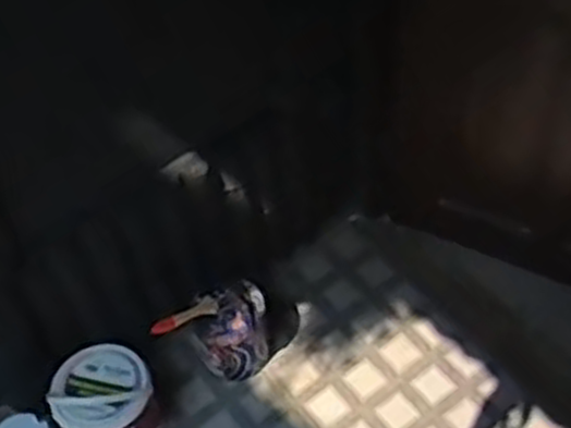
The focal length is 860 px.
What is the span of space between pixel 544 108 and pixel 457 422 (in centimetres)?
67.5

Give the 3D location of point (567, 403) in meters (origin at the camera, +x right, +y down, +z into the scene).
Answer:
(0.671, 0.452, 2.038)

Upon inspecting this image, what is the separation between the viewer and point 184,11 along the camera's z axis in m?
1.940

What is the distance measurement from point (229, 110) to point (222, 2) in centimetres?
25.8

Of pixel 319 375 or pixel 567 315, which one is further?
pixel 567 315

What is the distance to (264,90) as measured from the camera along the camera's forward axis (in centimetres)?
195.1

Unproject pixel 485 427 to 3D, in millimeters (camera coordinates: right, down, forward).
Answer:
(419, 448, 1803)

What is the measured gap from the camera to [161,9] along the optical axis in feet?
6.426

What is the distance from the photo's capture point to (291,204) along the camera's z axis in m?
2.079

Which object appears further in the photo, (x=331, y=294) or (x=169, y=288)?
(x=331, y=294)

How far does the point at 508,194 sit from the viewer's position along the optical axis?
1.992 meters

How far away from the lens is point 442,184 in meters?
2.025

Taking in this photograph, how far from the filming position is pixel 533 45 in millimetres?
1592

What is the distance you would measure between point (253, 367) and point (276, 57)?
0.673m

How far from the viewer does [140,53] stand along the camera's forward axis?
6.662 ft

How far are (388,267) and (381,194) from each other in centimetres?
17.8

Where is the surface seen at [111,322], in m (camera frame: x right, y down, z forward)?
(-0.349, 0.219, 1.758)

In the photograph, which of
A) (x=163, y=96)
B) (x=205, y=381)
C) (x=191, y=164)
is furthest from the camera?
(x=163, y=96)

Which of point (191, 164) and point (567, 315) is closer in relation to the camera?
point (191, 164)

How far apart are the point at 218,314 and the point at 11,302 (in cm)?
40.6

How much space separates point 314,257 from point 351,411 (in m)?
0.402

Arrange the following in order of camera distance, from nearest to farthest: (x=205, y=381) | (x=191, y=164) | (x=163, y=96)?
1. (x=191, y=164)
2. (x=205, y=381)
3. (x=163, y=96)

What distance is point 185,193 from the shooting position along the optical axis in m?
1.733
